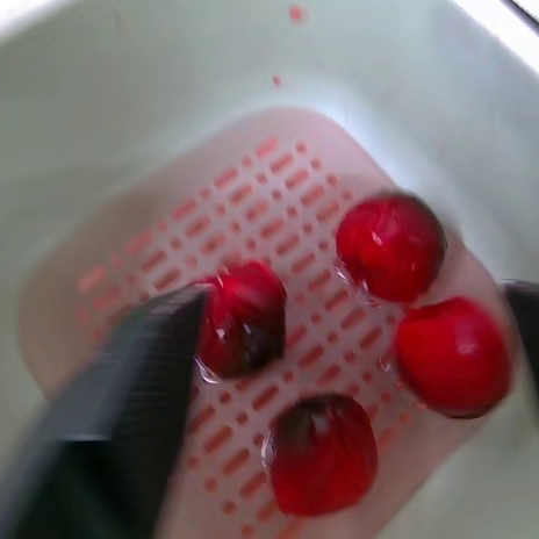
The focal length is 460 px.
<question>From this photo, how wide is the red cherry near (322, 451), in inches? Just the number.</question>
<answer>1</answer>
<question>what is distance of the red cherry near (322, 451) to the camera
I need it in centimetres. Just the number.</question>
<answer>11</answer>
